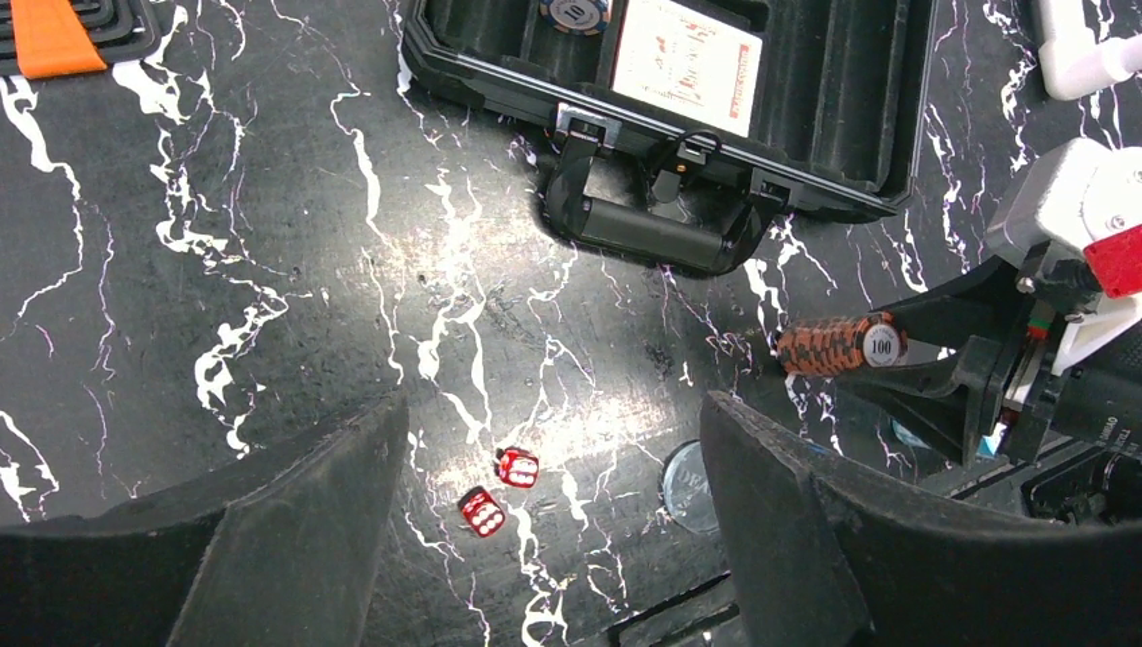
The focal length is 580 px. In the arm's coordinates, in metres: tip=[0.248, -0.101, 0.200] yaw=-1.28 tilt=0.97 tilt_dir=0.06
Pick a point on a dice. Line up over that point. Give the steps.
Dice: at (481, 511)
Spot straight below the gripper: (448, 379)
Error right in the picture ≈ 0.016 m
Error up in the picture ≈ -0.069 m
Picture right, in the arm's axes = (cos(yaw), sin(yaw)) = (cos(-1.28), sin(-1.28)) = (0.287, -0.958)
Picture up, in the arm's axes = (-sin(yaw), cos(yaw)) = (0.958, 0.287)
Move = error right × picture right + error up × picture up = 0.016 × (0.287, -0.958) + (-0.069) × (0.958, 0.287) = (-0.062, -0.035) m
Goal = tip + move = (0.248, -0.101) + (-0.062, -0.035) = (0.186, -0.136) m
Distance to move = √((-0.062)² + (-0.035)²) = 0.071 m
Lined up before the move (within 0.02 m)? 0.071 ≥ 0.02, so no
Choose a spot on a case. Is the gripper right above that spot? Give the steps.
Case: at (513, 81)
Spot straight below the gripper: (448, 379)
Error right in the picture ≈ 0.022 m
Error up in the picture ≈ 0.150 m
Picture right, in the arm's axes = (cos(yaw), sin(yaw)) = (cos(-1.28), sin(-1.28)) = (0.287, -0.958)
Picture up, in the arm's axes = (-sin(yaw), cos(yaw)) = (0.958, 0.287)
Move = error right × picture right + error up × picture up = 0.022 × (0.287, -0.958) + 0.150 × (0.958, 0.287) = (0.150, 0.022) m
Goal = tip + move = (0.248, -0.101) + (0.150, 0.022) = (0.398, -0.079) m
Distance to move = √(0.150² + 0.022²) = 0.152 m
Lined up (within 0.02 m)? 0.152 ≥ 0.02, so no
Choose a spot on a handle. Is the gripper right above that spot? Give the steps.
Handle: at (593, 221)
Spot straight below the gripper: (448, 379)
Error right in the picture ≈ 0.077 m
Error up in the picture ≈ 0.090 m
Picture right, in the arm's axes = (cos(yaw), sin(yaw)) = (cos(-1.28), sin(-1.28)) = (0.287, -0.958)
Picture up, in the arm's axes = (-sin(yaw), cos(yaw)) = (0.958, 0.287)
Move = error right × picture right + error up × picture up = 0.077 × (0.287, -0.958) + 0.090 × (0.958, 0.287) = (0.108, -0.048) m
Goal = tip + move = (0.248, -0.101) + (0.108, -0.048) = (0.356, -0.149) m
Distance to move = √(0.108² + (-0.048)²) = 0.118 m
Lined up (within 0.02 m)? 0.118 ≥ 0.02, so no
